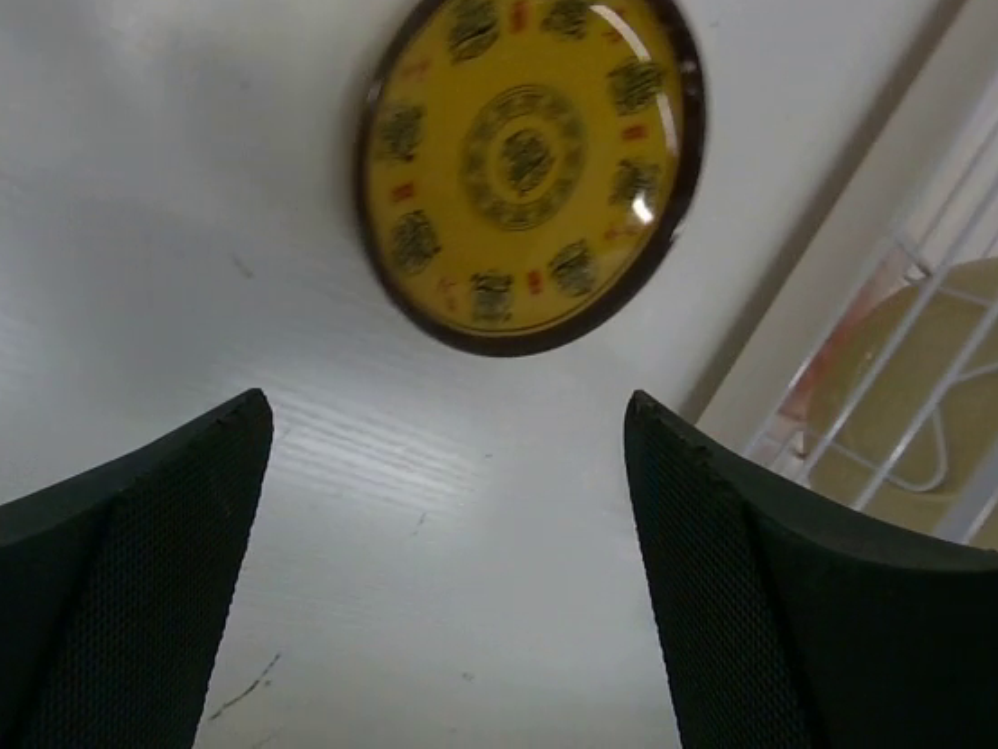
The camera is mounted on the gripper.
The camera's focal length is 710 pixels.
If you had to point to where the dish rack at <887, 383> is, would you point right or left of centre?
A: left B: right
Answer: B
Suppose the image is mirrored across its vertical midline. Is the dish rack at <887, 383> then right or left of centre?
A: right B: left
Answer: B
